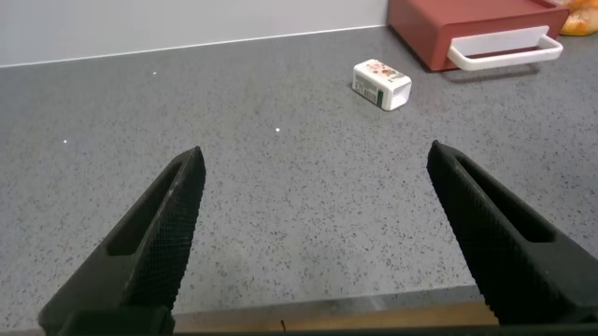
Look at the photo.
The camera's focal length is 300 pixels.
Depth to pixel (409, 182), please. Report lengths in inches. 13.2 inches
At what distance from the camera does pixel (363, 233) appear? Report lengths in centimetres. 29.6 centimetres
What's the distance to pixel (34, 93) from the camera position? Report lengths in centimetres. 56.0 centimetres
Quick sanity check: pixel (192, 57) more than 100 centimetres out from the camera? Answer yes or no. no
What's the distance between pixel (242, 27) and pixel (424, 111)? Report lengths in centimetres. 42.0 centimetres
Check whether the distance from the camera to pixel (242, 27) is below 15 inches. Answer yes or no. no
